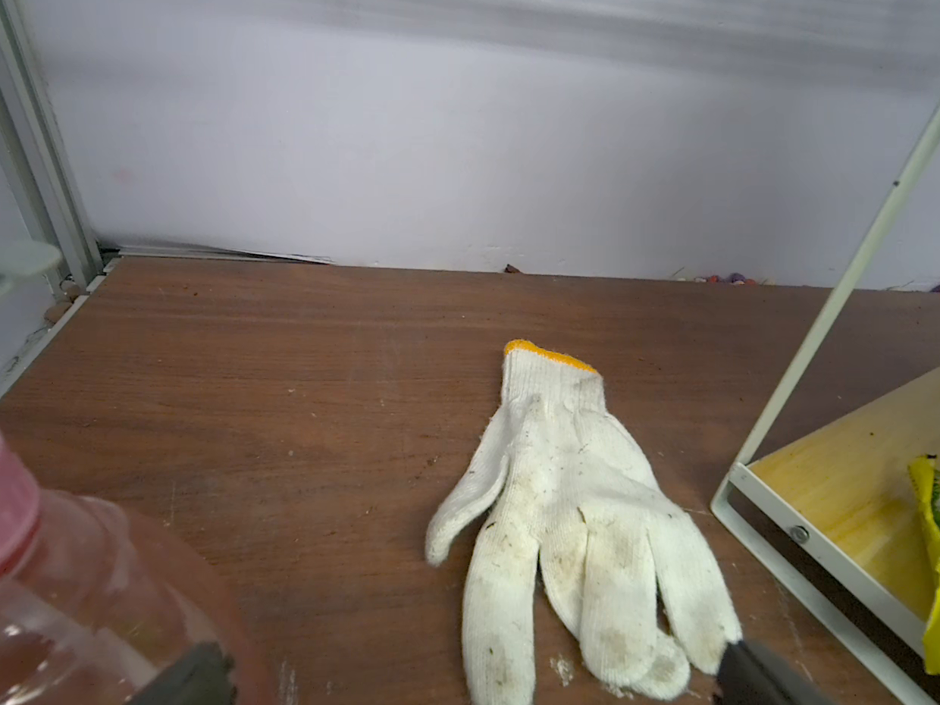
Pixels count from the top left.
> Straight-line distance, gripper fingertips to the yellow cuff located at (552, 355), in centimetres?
24.6 centimetres
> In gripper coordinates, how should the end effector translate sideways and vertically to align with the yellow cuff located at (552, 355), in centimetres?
right 5.5 centimetres and down 4.7 centimetres
